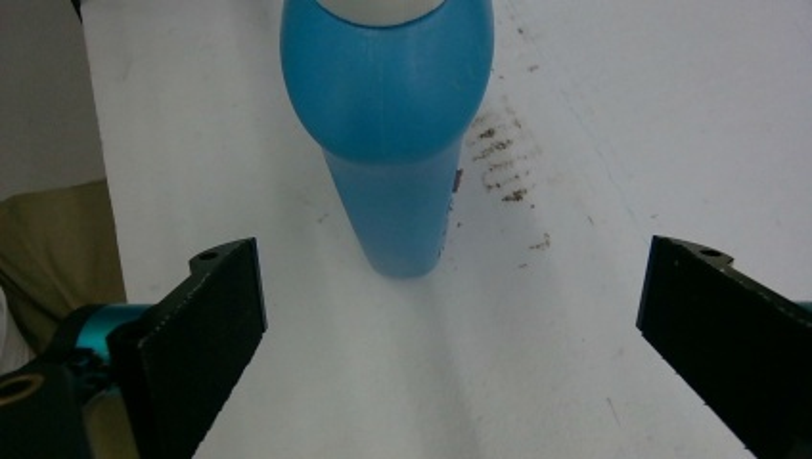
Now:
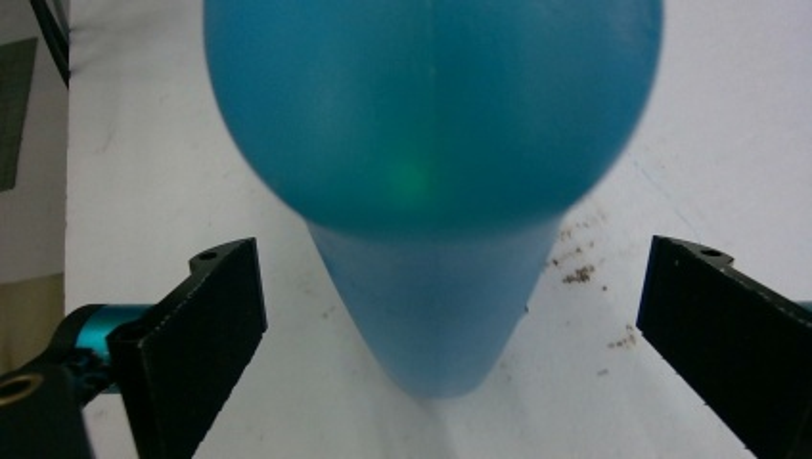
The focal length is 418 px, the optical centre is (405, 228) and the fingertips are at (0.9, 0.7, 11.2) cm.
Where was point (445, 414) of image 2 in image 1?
[407, 290]
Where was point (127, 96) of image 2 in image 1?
[137, 27]
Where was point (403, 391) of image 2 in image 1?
[378, 273]
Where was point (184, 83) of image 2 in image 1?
[189, 16]
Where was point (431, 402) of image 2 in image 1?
[398, 281]
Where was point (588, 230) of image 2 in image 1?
[526, 161]
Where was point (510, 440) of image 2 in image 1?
[453, 309]
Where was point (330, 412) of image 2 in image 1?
[325, 288]
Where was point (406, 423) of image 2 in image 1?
[380, 296]
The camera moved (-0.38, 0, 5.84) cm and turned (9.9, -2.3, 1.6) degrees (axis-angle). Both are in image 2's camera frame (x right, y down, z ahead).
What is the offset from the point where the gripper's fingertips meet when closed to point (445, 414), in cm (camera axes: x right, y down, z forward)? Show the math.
In image 1: (407, 290)
Lens distortion: small
With the camera's turn undone = (407, 290) rotated by (-9.9, 2.3, -1.6) degrees = (427, 366)
Disparity in y = 366 - 414 = -48 px
Pixels from centre = 366 - 228 = 138 px
Depth = (focal length * move down - pixels from centre * move ahead) / disparity = (418 * 0 - 138 * 5.84) / (-48) = (0 - 805.92) / (-48) = -805.92 / (-48) = 16.8 cm
Right of the camera = (x - centre x) * depth / focal length = (445 - 405) * 16.8 / 418 = 1.6 cm
Down from the camera = (y - centre y) * depth / focal length = (414 - 228) * 16.8 / 418 = 7.5 cm
Offset = (right, down, depth) - fingertips = (1.6, 7.5, 16.8) - (0.9, 0.7, 11.2) = (0.7, 6.8, 5.6) cm
Is that point where the fingertips would close? no
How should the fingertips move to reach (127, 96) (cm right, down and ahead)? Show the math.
In image 1: (137, 27)
Lens distortion: small
With the camera's turn undone = (137, 27) rotated by (-9.9, 2.3, -1.6) degrees = (171, 120)
Disparity in x = 171 - 127 = 44 px
Pixels from centre = 171 - 405 = -234 px
Depth = (focal length * move right - pixels from centre * move ahead) / disparity = (418 * (-0.38) - (-234) * 5.84) / 44 = (-158.84 - (-1366.56)) / 44 = 1207.72 / 44 = 27.4 cm
Right of the camera: about -18.4 cm
Down from the camera: about -8.8 cm
Offset = (right, down, depth) - fingertips = (-18.4, -8.8, 27.4) - (0.9, 0.7, 11.2) = (-19.3, -9.5, 16.2) cm
Is that point where the fingertips would close? no
